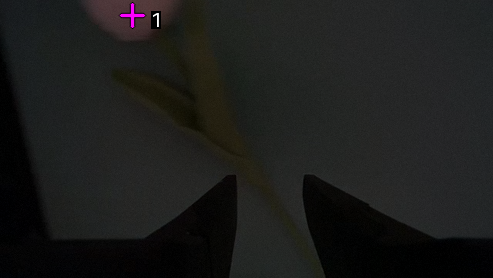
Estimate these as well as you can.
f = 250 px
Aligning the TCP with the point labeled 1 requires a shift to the left.
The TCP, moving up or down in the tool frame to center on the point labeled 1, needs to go 7.1 cm up.
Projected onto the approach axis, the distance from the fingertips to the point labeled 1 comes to 3.3 cm.
